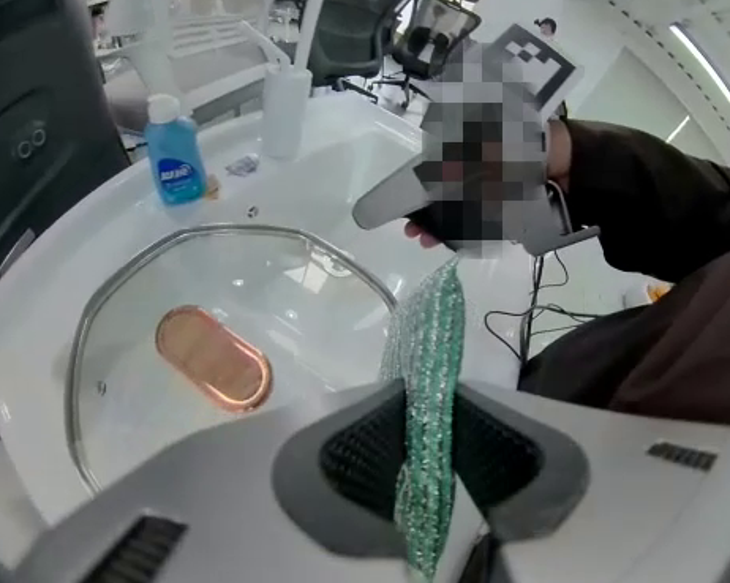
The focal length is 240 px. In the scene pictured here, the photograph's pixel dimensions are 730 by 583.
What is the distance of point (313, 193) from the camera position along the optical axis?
37.9 cm

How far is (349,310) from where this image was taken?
0.253 metres

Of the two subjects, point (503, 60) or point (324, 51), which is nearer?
point (503, 60)

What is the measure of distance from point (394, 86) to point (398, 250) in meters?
2.367

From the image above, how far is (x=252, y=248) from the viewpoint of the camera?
253mm

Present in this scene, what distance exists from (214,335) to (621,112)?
16.622 ft

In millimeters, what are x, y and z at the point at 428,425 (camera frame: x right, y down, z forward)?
(26, 60, 97)

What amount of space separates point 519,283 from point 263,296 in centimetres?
32.5

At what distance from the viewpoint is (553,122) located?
0.344ft

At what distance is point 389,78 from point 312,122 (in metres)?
2.189

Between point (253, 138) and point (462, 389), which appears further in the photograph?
point (253, 138)

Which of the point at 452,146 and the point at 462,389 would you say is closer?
the point at 462,389

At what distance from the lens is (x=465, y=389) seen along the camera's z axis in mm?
91

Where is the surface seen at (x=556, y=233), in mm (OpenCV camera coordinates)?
(131, -39, 128)

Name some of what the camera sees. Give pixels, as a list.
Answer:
- green mesh scrubber [435, 338]

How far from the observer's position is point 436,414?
9.6 cm

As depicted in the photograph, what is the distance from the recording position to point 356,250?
0.457 meters

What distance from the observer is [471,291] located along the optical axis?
279 mm
